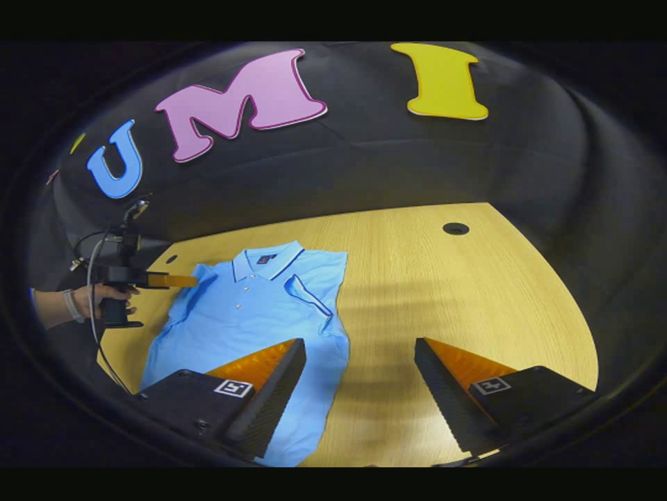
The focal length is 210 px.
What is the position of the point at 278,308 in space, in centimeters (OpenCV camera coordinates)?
(-9.6, 10.9, 33.6)

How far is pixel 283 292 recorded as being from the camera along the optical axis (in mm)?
365

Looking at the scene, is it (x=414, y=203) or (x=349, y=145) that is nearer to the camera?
(x=349, y=145)

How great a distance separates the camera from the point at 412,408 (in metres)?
0.157

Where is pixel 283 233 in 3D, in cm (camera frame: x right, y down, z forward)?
(-12.9, -5.1, 53.4)

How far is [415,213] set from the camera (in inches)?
19.19

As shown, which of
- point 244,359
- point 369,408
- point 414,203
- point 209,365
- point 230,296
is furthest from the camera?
point 414,203

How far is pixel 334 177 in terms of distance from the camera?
0.460m

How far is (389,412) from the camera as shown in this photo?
0.159m

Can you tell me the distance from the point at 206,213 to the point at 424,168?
62.6 cm

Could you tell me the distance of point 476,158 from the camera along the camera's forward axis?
1.194 ft

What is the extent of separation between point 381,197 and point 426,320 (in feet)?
1.177

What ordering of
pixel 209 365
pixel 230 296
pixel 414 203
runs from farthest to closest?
pixel 414 203 → pixel 230 296 → pixel 209 365

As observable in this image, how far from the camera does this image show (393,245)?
406mm

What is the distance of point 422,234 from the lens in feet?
1.363

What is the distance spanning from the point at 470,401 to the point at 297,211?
0.558 meters

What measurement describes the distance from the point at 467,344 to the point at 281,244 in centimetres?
44.2

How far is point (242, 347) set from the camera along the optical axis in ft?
0.908

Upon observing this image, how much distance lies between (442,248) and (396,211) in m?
0.185

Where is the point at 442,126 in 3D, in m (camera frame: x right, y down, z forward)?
(0.216, -0.310, 0.316)

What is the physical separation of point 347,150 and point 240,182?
274 millimetres

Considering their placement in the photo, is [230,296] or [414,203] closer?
[230,296]
